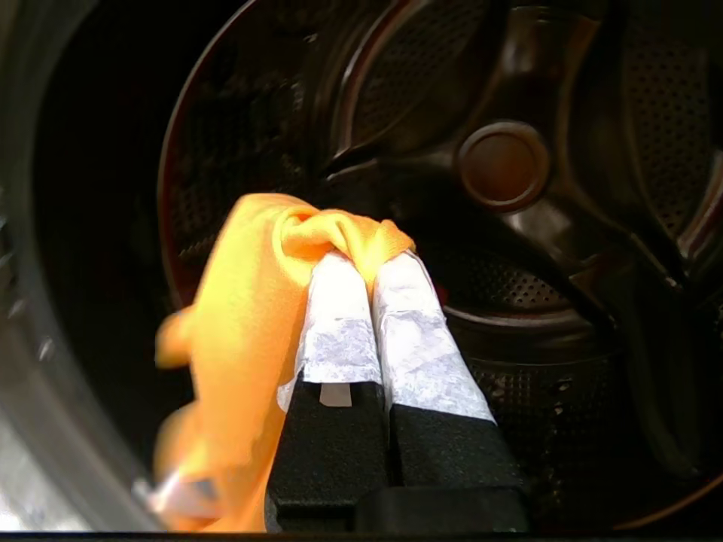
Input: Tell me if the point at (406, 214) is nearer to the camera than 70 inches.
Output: Yes
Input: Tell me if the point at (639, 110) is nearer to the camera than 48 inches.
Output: Yes
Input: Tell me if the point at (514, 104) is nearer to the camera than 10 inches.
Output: No
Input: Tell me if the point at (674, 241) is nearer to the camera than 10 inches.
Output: No
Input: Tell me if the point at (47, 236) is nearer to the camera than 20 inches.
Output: Yes
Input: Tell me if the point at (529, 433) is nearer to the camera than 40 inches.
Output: Yes
